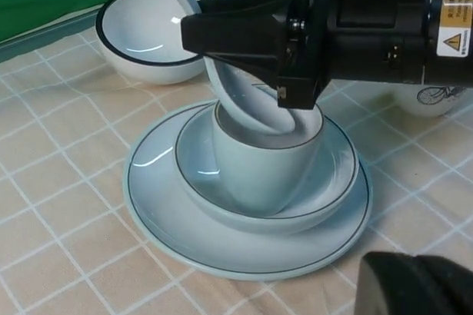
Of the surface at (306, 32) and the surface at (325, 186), the surface at (325, 186) is lower.
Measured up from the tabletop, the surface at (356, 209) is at 1.7 centimetres.
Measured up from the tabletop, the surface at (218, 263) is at 1.5 centimetres.
